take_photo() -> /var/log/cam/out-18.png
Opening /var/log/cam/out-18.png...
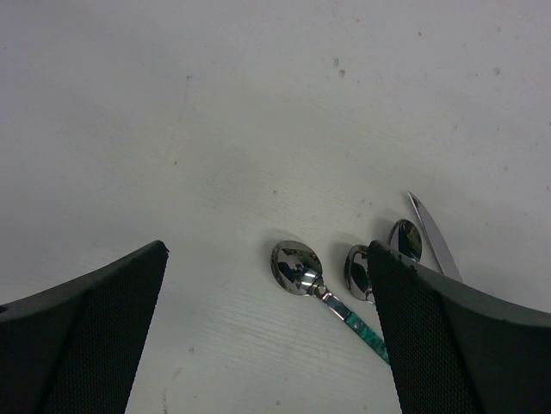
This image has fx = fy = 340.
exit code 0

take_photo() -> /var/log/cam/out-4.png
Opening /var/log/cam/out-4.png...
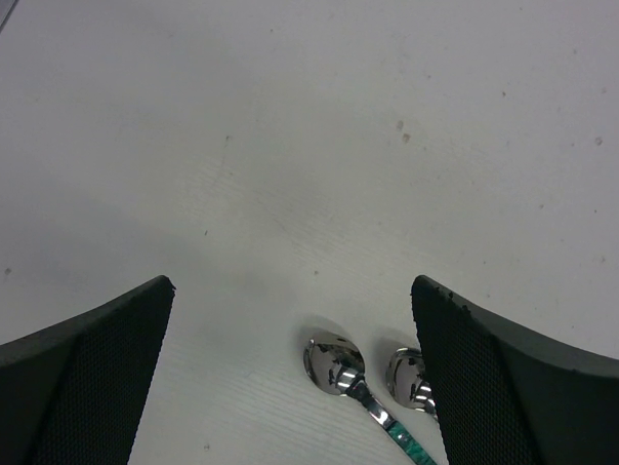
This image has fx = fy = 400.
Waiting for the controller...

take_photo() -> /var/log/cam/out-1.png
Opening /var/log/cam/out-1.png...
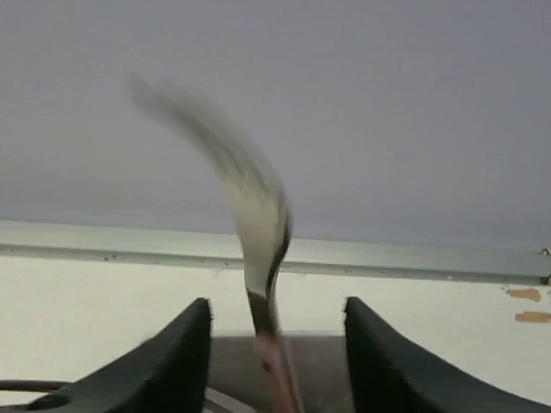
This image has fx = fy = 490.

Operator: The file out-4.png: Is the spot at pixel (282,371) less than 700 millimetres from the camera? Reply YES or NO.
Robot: YES
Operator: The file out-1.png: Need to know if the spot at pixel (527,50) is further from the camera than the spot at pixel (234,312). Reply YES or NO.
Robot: NO
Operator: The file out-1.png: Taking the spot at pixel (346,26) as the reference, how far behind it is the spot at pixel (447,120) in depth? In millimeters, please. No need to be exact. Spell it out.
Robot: forty-seven millimetres
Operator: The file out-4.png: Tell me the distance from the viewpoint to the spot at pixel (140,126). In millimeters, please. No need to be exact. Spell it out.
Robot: three hundred millimetres
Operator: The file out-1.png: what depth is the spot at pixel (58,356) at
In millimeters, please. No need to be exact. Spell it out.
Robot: three hundred two millimetres
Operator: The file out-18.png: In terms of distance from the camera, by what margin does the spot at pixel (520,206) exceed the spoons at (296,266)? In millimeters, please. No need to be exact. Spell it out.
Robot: eighty-five millimetres
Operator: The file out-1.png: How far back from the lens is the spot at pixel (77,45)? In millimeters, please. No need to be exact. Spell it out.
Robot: two hundred fifty-three millimetres
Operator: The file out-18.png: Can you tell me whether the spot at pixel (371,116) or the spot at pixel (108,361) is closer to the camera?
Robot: the spot at pixel (108,361)
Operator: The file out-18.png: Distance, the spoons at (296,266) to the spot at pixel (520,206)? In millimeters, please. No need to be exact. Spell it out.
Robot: two hundred sixty-eight millimetres
